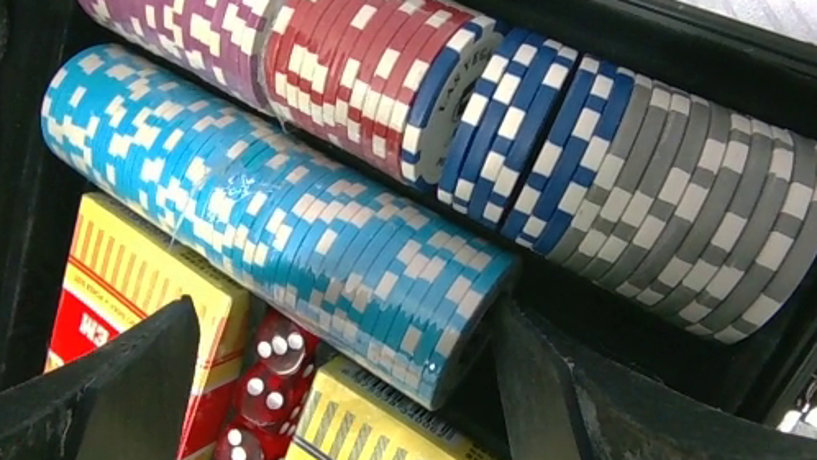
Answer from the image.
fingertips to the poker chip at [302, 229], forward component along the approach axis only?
About 0.5 in, forward only.

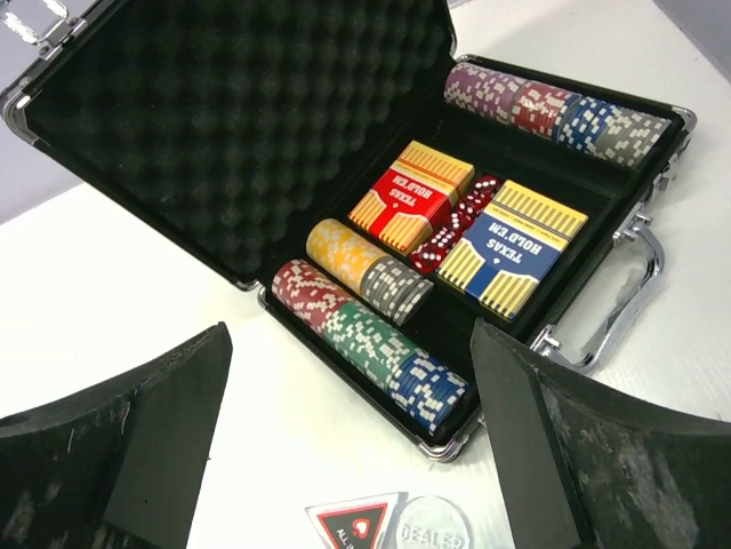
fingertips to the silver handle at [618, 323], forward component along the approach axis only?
About 3.2 in, forward only.

